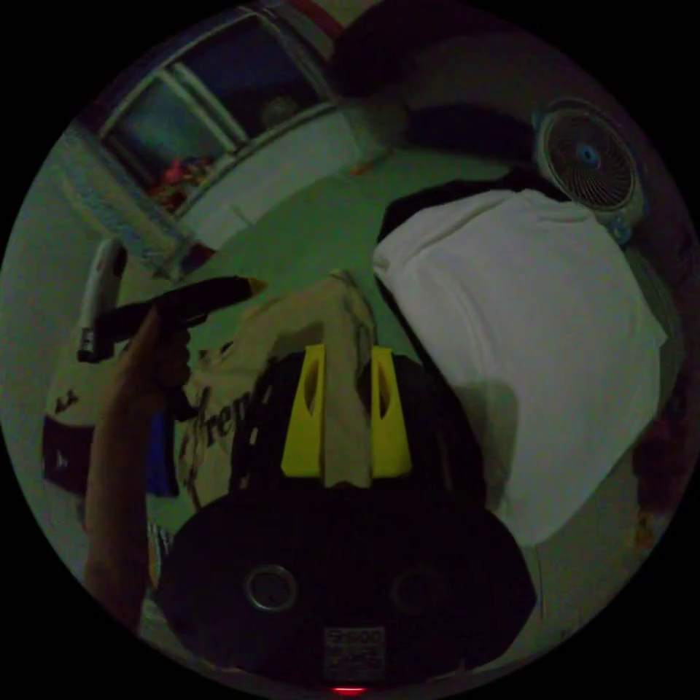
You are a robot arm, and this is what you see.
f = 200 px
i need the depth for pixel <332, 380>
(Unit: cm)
32.3 cm.
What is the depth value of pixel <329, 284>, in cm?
43.3 cm.
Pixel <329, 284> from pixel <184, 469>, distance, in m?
0.603 m.
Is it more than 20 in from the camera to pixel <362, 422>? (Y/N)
N.
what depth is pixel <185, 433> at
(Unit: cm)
43.2 cm.
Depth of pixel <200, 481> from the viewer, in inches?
13.9 in.
